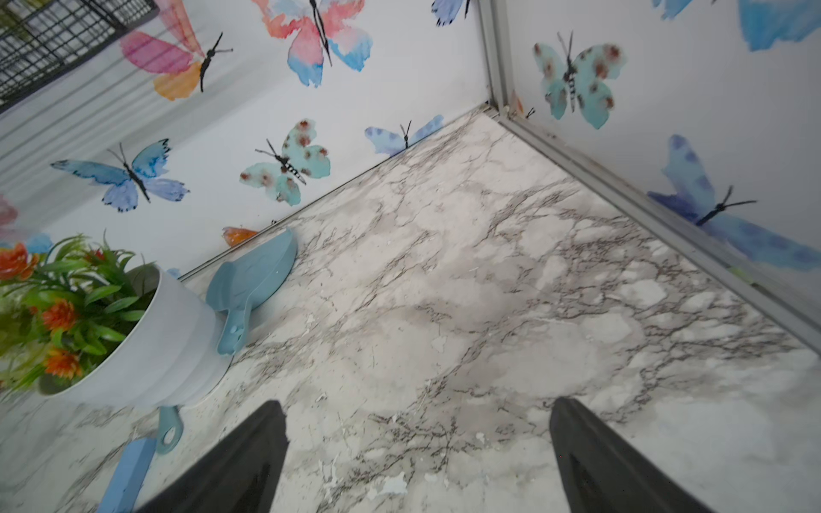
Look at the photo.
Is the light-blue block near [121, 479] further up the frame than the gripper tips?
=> no
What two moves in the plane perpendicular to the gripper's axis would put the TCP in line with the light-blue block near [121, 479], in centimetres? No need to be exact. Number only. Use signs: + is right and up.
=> -30, -23
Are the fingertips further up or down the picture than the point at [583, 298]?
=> down
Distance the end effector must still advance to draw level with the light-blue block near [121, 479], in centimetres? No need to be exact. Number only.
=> 10
